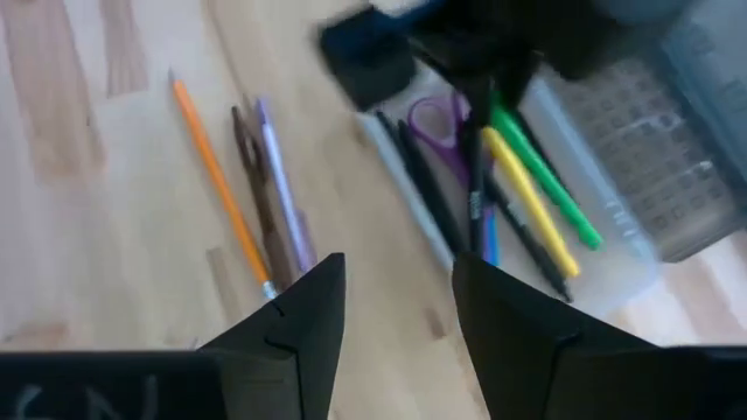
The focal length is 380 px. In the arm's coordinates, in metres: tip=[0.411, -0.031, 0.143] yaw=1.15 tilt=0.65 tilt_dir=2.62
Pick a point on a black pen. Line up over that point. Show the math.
Black pen: pixel (494, 194)
Going straight down, the gripper lands at: (371, 301)
Offset right in the image ≈ 0.087 m
Offset up in the image ≈ 0.075 m
Image right, in the arm's axes = (cos(yaw), sin(yaw)) = (cos(1.15), sin(1.15)) = (0.408, 0.913)
Image up, in the arm's axes = (-sin(yaw), cos(yaw)) = (-0.913, 0.408)
Move = offset right * image right + offset up * image up = 0.087 * (0.408, 0.913) + 0.075 * (-0.913, 0.408) = (-0.033, 0.110) m
Target = tip + move = (0.411, -0.031) + (-0.033, 0.110) = (0.378, 0.079) m
Length of the move = sqrt((-0.033)^2 + 0.110^2) = 0.115 m
Already lined up (within 0.02 m)? 0.115 >= 0.02, so no
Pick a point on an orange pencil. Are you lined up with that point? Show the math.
Orange pencil: pixel (188, 109)
Going straight down, the gripper lands at: (371, 301)
Offset right in the image ≈ -0.131 m
Offset up in the image ≈ 0.129 m
Image right, in the arm's axes = (cos(yaw), sin(yaw)) = (cos(1.15), sin(1.15)) = (0.408, 0.913)
Image up, in the arm's axes = (-sin(yaw), cos(yaw)) = (-0.913, 0.408)
Move = offset right * image right + offset up * image up = -0.131 * (0.408, 0.913) + 0.129 * (-0.913, 0.408) = (-0.171, -0.067) m
Target = tip + move = (0.411, -0.031) + (-0.171, -0.067) = (0.240, -0.098) m
Length of the move = sqrt((-0.171)^2 + (-0.067)^2) = 0.184 m
Lined up (within 0.02 m)? 0.184 >= 0.02, so no
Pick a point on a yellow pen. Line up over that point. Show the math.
Yellow pen: pixel (511, 168)
Going straight down, the gripper lands at: (371, 301)
Offset right in the image ≈ 0.099 m
Offset up in the image ≈ 0.094 m
Image right, in the arm's axes = (cos(yaw), sin(yaw)) = (cos(1.15), sin(1.15)) = (0.408, 0.913)
Image up, in the arm's axes = (-sin(yaw), cos(yaw)) = (-0.913, 0.408)
Move = offset right * image right + offset up * image up = 0.099 * (0.408, 0.913) + 0.094 * (-0.913, 0.408) = (-0.045, 0.129) m
Target = tip + move = (0.411, -0.031) + (-0.045, 0.129) = (0.366, 0.098) m
Length of the move = sqrt((-0.045)^2 + 0.129^2) = 0.137 m
Already lined up (within 0.02 m)? 0.137 >= 0.02, so no
